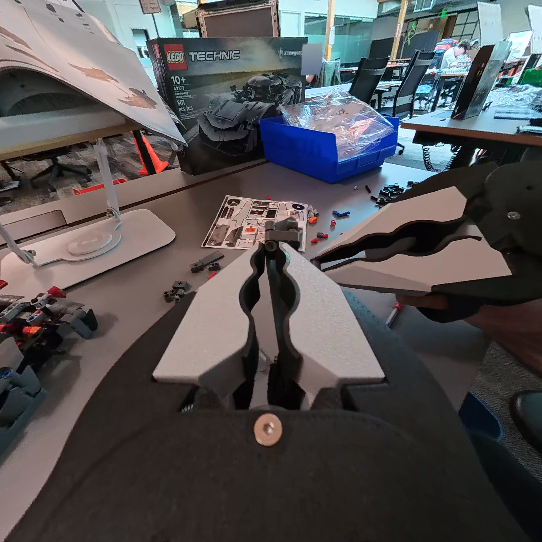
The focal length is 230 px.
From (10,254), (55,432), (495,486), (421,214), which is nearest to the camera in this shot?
(421,214)

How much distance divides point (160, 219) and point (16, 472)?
364 millimetres

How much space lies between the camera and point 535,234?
127 mm

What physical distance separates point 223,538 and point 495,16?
8.369ft

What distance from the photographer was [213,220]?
16.59 inches

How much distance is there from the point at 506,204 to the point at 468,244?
0.034m

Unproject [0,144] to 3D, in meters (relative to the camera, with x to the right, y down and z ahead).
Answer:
(-0.264, -0.124, 0.223)

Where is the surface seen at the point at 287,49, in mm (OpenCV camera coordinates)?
(41, -557, 575)

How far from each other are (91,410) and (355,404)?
0.212ft

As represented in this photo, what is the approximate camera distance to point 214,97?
21.35 inches

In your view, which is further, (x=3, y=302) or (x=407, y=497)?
(x=3, y=302)

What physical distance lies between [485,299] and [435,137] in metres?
1.726

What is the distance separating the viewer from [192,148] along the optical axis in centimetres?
57.4

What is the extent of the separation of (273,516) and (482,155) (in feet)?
9.790

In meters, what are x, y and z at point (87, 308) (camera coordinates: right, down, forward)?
(-0.219, 0.044, 0.275)

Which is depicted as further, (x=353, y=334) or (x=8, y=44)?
(x=8, y=44)

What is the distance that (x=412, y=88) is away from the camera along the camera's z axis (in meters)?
2.667

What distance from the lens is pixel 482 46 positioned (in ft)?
3.985

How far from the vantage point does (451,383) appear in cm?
19.3

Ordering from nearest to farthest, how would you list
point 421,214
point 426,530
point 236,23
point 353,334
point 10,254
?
point 426,530
point 353,334
point 421,214
point 10,254
point 236,23

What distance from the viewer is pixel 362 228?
148 mm

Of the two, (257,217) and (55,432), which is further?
(257,217)

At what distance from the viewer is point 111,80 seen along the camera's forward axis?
1.045 ft
